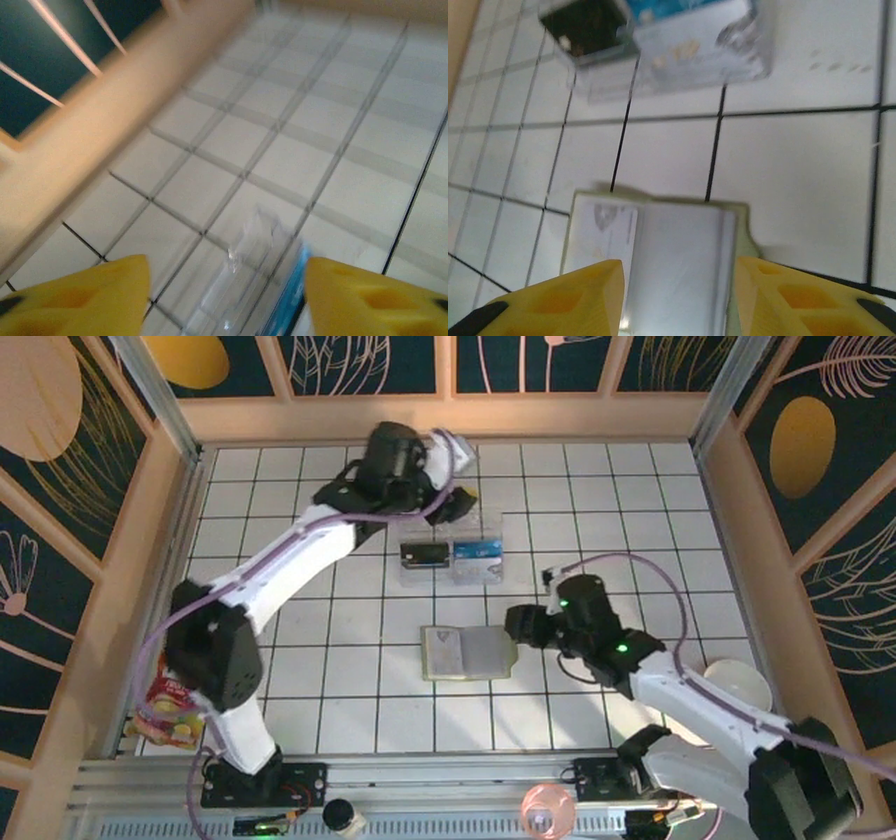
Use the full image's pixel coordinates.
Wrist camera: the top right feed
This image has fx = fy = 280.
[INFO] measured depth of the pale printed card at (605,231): 24 centimeters.
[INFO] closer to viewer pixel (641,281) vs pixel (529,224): Pixel (641,281).
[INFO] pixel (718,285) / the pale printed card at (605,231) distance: 11 centimeters.
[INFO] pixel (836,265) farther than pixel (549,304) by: 8 centimeters.
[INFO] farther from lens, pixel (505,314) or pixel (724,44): Pixel (724,44).
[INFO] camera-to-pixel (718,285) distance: 18 centimeters.
